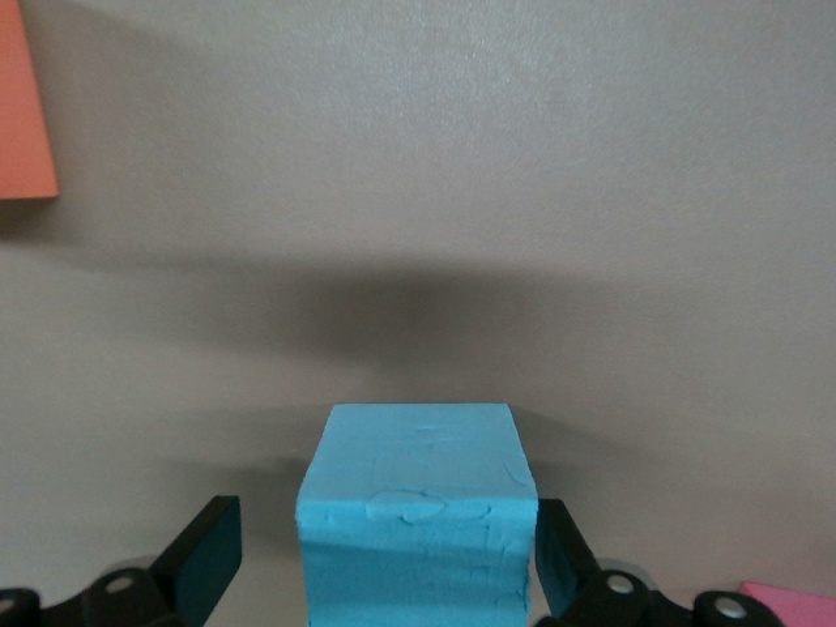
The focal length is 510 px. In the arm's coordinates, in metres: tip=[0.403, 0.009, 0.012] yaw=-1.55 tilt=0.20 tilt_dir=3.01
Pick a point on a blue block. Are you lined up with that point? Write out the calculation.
Blue block: at (416, 506)
Where the gripper would land: (390, 510)
Gap right in the image: about 0.011 m
Gap up in the image: about 0.029 m
Image right, in the arm's axes = (cos(yaw), sin(yaw)) = (cos(-1.55), sin(-1.55)) = (0.021, -1.000)
Image up, in the arm's axes = (-sin(yaw), cos(yaw)) = (1.000, 0.021)
Move = gap right * image right + gap up * image up = 0.011 * (0.021, -1.000) + 0.029 * (1.000, 0.021) = (0.029, -0.010) m
New position = tip + move = (0.403, 0.009) + (0.029, -0.010) = (0.432, -0.001) m
Length of the move = sqrt(0.029^2 + (-0.010)^2) = 0.031 m
Lined up (within 0.02 m)? 0.031 >= 0.02, so no
